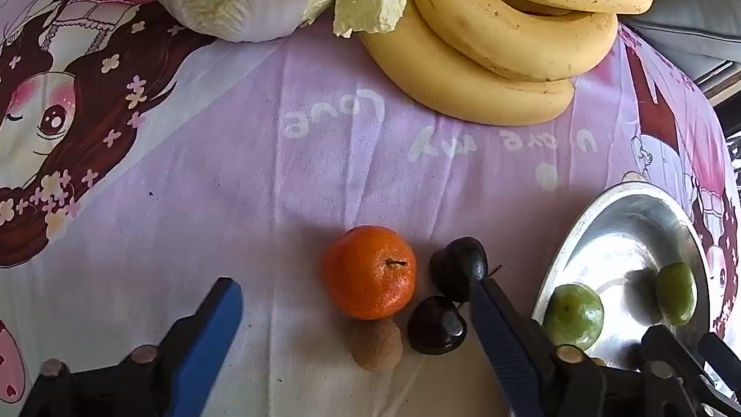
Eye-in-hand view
Looking at the tangerine at (370, 266), how wide is it? (in mm)
40 millimetres
What's the range from the camera to the tangerine at (370, 266)? (in mm)
138 millimetres
Which is nearest the camera out of the small brown round fruit at (376, 343) and the metal bowl at (635, 229)?
the small brown round fruit
